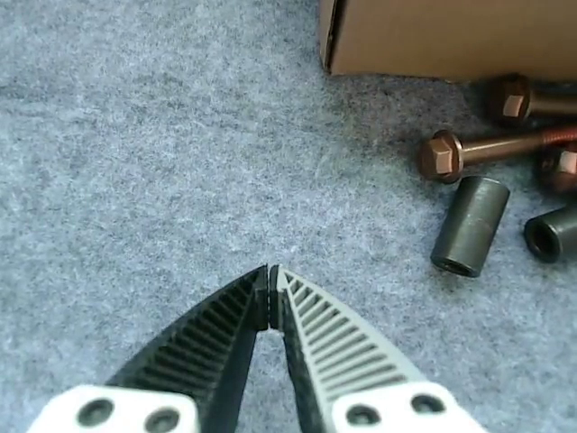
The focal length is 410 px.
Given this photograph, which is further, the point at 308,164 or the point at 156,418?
the point at 308,164

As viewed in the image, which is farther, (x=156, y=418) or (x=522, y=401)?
(x=522, y=401)

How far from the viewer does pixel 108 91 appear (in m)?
0.156

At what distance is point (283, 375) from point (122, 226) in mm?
77

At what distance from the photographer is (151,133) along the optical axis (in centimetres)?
15.4

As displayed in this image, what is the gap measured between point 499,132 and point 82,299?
0.165 metres

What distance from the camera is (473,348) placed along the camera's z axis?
0.143m

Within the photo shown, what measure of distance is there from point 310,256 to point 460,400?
7.0 cm

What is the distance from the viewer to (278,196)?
0.494 feet

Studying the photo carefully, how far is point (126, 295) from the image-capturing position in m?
0.142

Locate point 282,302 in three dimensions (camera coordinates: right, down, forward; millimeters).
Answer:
(0, 25, 114)

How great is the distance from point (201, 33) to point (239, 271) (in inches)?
3.74

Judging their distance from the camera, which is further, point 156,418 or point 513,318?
point 513,318

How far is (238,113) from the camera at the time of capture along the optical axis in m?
0.157

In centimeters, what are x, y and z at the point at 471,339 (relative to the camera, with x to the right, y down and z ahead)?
(6.7, 4.5, 14.3)

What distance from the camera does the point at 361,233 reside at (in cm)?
14.9

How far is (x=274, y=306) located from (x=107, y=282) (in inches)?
2.49

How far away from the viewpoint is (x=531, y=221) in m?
0.147

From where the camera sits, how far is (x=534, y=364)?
0.467 feet

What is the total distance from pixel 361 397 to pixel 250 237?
0.081 m

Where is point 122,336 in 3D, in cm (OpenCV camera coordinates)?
(-5.4, 4.2, 13.9)
